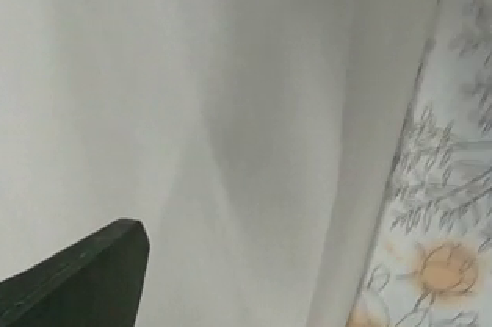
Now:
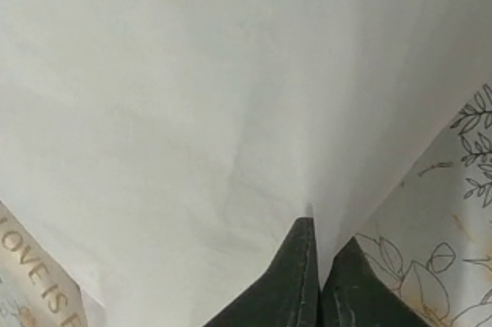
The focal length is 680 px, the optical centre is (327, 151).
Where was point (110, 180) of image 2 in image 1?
hidden
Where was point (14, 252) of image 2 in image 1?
out of view
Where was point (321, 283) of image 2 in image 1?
on the gripper
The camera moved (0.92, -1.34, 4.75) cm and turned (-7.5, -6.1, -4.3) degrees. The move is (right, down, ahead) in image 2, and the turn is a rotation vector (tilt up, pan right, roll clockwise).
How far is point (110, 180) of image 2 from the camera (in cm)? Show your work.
Same point in image 1: hidden, so can't triangulate
Estimated depth ≈ 21.5 cm
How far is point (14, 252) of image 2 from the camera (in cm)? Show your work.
Same point in image 1: out of view, so can't triangulate
Estimated depth ≈ 31.9 cm
